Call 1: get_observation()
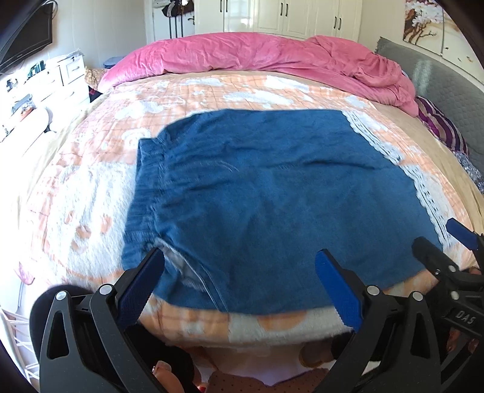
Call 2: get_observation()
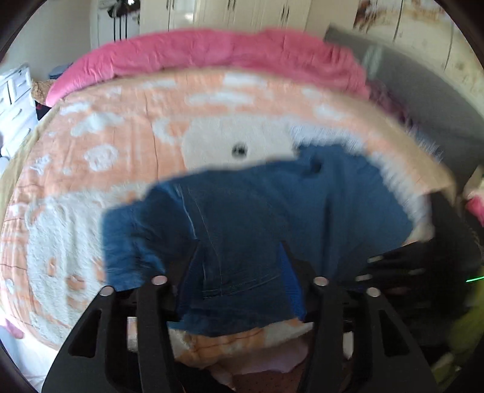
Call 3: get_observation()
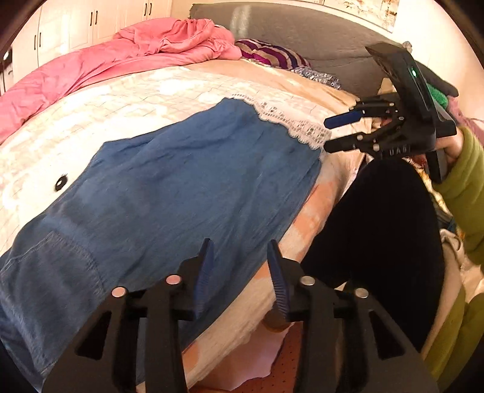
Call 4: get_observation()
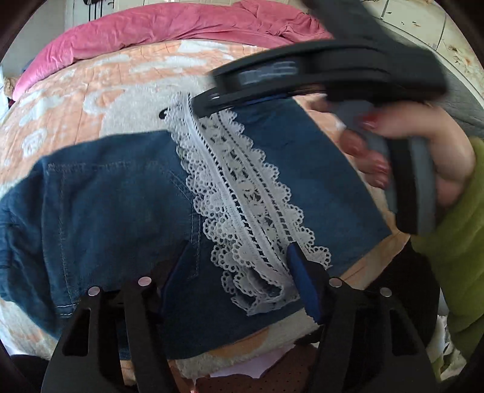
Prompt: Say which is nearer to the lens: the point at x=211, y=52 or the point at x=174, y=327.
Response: the point at x=174, y=327

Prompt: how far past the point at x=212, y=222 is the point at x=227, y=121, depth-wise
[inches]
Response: ~1.9 inches

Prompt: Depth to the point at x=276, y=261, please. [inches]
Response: ~4.2 inches

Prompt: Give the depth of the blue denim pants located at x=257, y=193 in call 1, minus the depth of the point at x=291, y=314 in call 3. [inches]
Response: 5.9 inches

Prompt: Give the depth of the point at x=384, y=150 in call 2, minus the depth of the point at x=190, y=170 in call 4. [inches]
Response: 11.7 inches

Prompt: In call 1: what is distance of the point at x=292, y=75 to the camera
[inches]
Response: ~26.5 inches

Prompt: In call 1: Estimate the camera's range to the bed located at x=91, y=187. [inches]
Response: ~8.5 inches

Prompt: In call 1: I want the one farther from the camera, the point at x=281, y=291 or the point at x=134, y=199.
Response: the point at x=134, y=199

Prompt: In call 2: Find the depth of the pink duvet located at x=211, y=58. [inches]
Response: ~24.6 inches

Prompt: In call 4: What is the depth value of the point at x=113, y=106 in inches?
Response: ~7.7 inches

